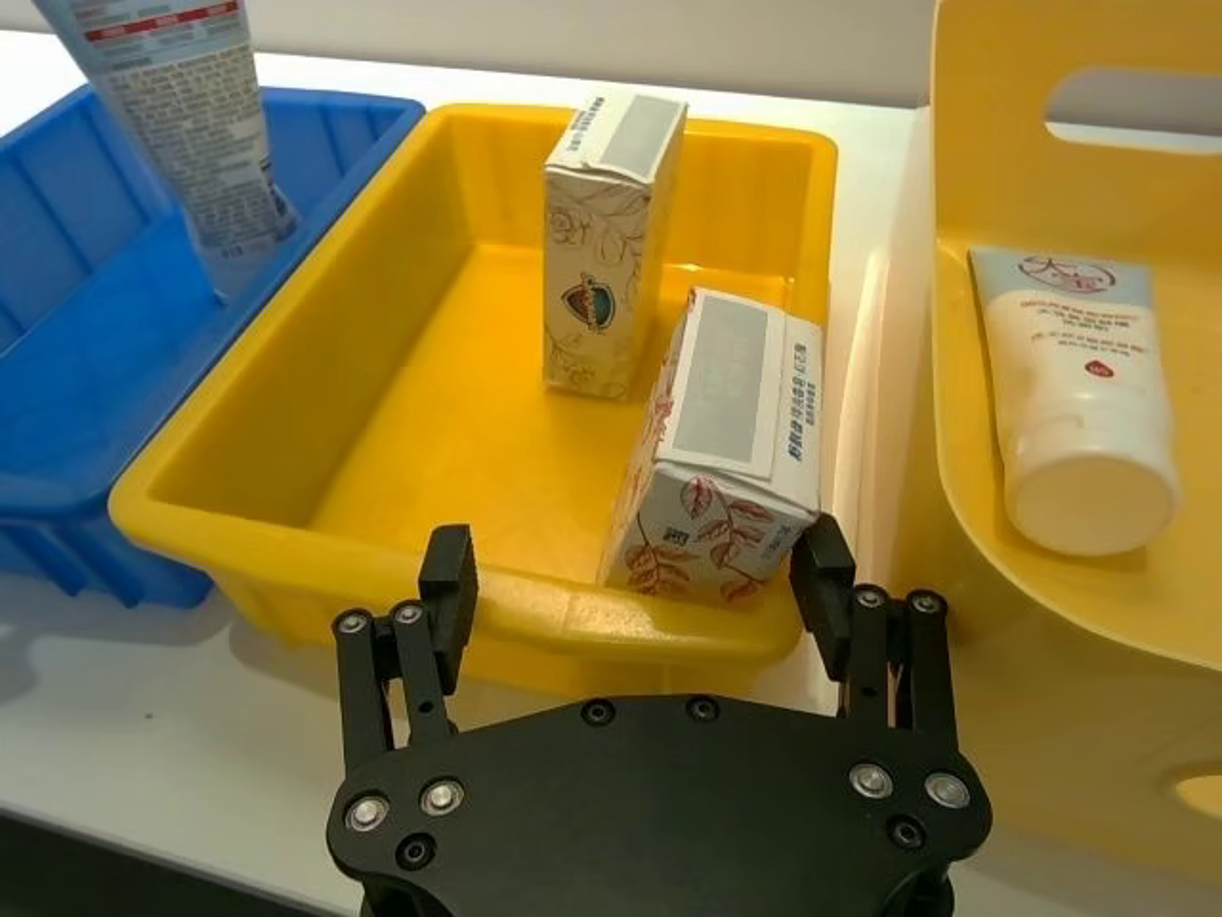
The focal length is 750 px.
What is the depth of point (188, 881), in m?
0.212
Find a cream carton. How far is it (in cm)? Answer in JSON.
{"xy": [608, 237], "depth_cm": 23.4}
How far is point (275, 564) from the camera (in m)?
0.178
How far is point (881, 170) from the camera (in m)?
0.408
